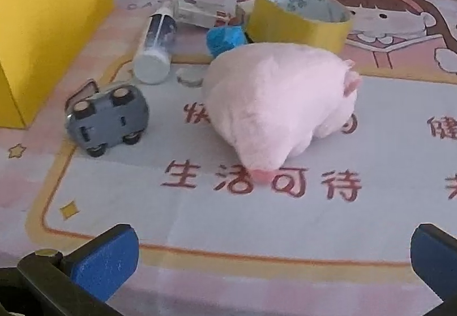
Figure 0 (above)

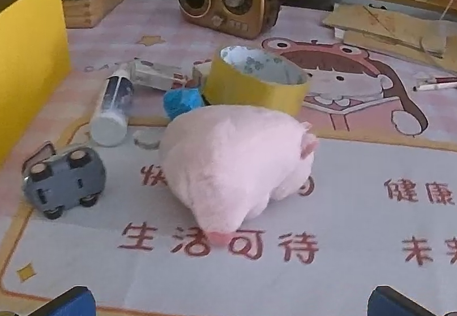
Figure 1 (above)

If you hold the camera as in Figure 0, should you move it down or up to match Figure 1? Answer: up
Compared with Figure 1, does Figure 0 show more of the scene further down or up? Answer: down
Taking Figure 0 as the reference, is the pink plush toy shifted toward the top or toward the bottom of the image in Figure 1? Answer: toward the bottom
